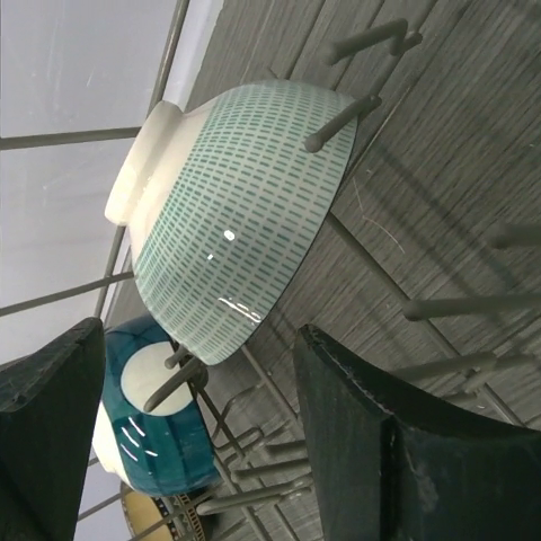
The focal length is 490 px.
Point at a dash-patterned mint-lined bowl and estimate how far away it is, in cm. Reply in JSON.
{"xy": [222, 192], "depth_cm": 14.3}
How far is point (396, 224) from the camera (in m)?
0.237
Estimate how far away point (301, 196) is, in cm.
13.4
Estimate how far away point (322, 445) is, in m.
0.115
